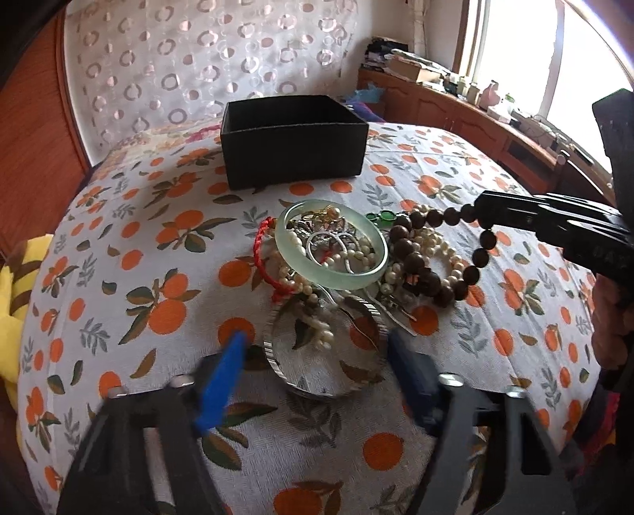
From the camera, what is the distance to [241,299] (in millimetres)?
140

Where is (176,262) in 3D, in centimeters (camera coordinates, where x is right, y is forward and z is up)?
(-10.0, 15.3, 0.5)

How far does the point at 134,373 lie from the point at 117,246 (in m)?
0.12

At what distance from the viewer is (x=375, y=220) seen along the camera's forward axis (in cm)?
18.5

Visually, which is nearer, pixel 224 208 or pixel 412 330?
pixel 412 330

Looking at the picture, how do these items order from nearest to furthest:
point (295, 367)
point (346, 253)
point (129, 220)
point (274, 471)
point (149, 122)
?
point (274, 471), point (295, 367), point (346, 253), point (129, 220), point (149, 122)

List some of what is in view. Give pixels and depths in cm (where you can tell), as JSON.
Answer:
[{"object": "cluttered wooden cabinet", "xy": [455, 103], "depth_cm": 102.8}, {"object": "pale green jade bangle", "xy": [331, 244]}, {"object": "wide silver bangle", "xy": [325, 349]}, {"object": "red cord", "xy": [258, 255]}, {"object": "yellow soft toy", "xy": [12, 309]}, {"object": "open black box", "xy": [293, 138], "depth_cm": 17.8}]

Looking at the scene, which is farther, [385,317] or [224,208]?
[224,208]

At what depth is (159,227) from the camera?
0.572 ft

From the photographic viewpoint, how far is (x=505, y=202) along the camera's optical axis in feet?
0.37

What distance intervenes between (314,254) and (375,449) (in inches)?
4.61

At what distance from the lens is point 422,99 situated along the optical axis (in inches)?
48.85

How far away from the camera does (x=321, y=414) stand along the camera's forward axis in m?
0.10

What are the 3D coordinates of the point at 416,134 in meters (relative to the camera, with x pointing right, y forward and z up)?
(0.165, 0.335, 0.223)

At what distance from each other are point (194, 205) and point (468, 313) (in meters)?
0.23

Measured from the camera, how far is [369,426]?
10.0cm

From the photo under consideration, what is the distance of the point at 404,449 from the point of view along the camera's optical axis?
92 millimetres

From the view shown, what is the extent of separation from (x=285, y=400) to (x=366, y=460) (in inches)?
2.00
